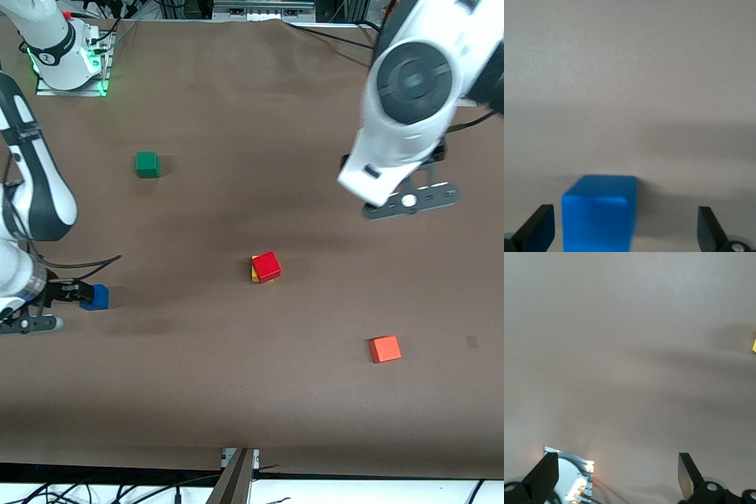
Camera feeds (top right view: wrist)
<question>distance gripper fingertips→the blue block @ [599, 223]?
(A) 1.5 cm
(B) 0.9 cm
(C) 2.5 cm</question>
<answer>(C) 2.5 cm</answer>
